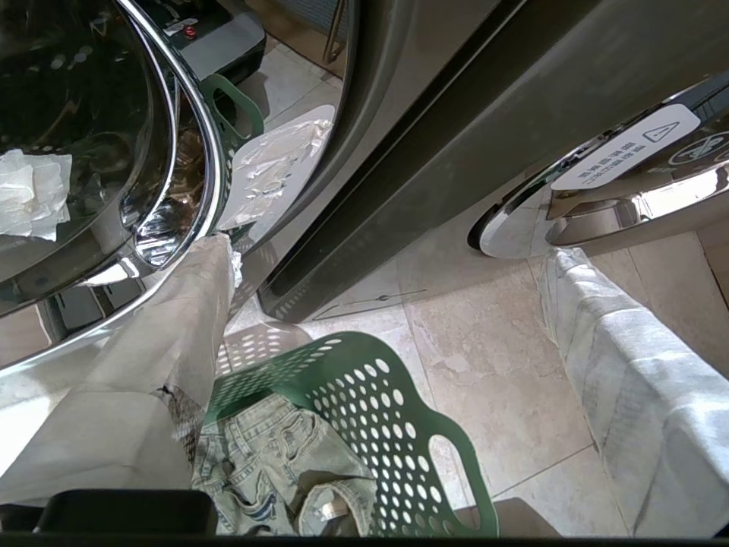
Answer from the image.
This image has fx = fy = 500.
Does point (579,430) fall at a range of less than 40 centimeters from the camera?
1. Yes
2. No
2.
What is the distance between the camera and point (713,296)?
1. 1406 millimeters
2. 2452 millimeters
1.
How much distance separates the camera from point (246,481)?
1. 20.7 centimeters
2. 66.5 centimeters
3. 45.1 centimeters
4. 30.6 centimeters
2.
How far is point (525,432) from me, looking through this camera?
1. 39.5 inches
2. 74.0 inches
1.
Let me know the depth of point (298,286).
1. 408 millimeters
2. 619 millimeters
2.
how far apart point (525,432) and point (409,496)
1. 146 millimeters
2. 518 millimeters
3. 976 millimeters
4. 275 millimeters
2.
